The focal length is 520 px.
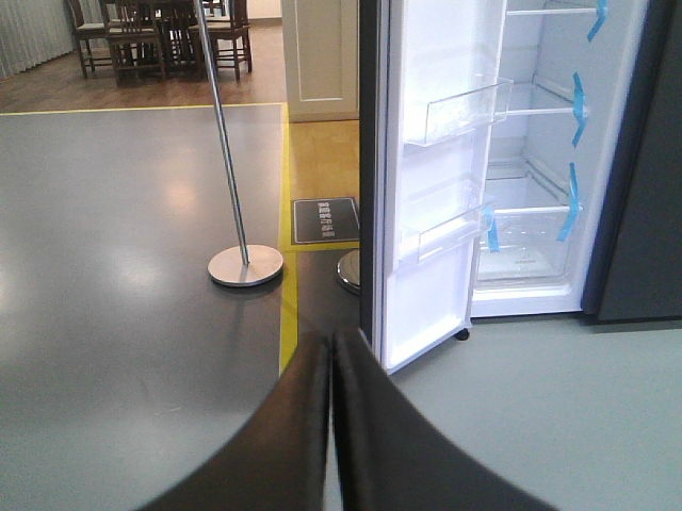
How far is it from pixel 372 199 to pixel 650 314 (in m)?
0.991

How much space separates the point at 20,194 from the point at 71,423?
176.8 centimetres

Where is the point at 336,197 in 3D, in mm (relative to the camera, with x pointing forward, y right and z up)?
(2489, 41, 170)

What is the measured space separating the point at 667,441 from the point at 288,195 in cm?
178.3

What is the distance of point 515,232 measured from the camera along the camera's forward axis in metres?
1.514

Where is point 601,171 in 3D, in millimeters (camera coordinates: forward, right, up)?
(1401, 724, 163)

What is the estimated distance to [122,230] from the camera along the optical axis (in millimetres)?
2271

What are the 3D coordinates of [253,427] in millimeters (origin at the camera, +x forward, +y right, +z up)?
(78, -11, -29)

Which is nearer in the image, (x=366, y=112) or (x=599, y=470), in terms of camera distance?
(x=366, y=112)

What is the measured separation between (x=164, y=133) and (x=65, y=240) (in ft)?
4.958

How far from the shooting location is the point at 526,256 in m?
1.556

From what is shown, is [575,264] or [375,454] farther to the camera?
[575,264]

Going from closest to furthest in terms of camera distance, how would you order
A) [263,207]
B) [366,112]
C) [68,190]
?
[366,112], [263,207], [68,190]

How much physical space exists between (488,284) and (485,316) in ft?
0.321

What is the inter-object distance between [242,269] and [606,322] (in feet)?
3.858

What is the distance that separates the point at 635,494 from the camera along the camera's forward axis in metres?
1.073

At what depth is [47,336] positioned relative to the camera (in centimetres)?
162.9

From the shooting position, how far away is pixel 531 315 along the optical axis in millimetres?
1613

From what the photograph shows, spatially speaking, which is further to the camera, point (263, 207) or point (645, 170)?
point (263, 207)

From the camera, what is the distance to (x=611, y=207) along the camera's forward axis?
140.9 cm

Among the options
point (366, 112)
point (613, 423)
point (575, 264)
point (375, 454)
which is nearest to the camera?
point (375, 454)

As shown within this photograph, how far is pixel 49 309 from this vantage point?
1.762m

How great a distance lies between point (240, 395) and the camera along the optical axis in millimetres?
1368
